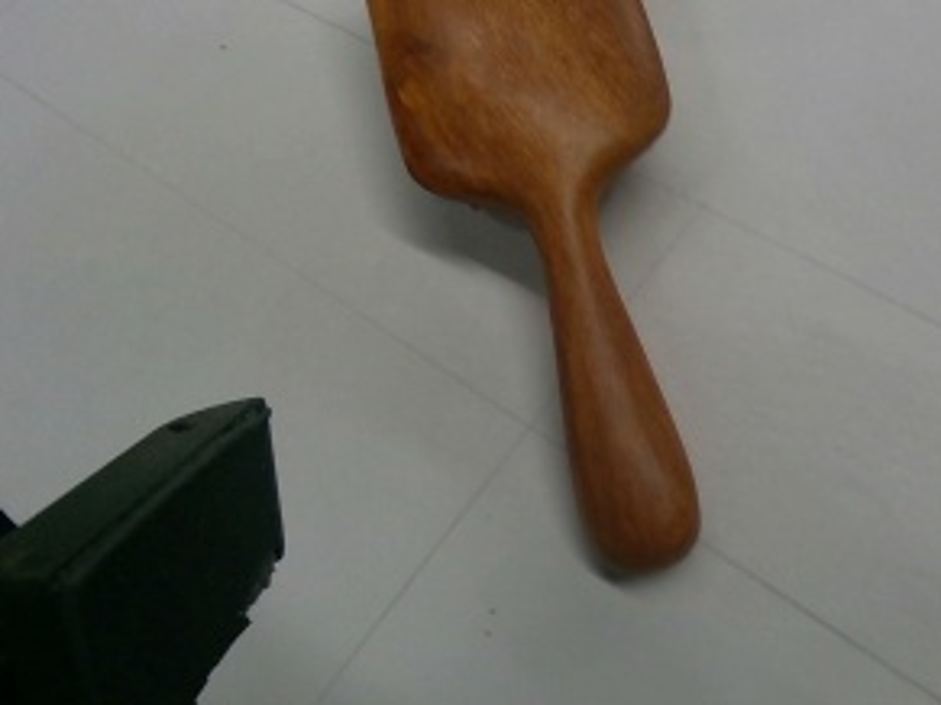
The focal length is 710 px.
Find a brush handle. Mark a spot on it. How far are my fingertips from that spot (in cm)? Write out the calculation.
Where the fingertips would meet: pixel (613, 428), depth ≈ 11.2 cm
Brush handle: pixel (628, 460), depth ≈ 17.2 cm
Forward = object depth − fingertip depth = 17.2 − 11.2 = 6.0 cm
Right of the fingertips ≈ 0.8 cm
Down from the fingertips ≈ 1.1 cm
Straight-line distance = √(forward² + right² + down²) = √(6.0² + 0.8² + 1.1²) = 6.2 cm
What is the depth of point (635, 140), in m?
0.201
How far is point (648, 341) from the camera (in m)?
0.209
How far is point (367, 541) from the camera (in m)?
0.193
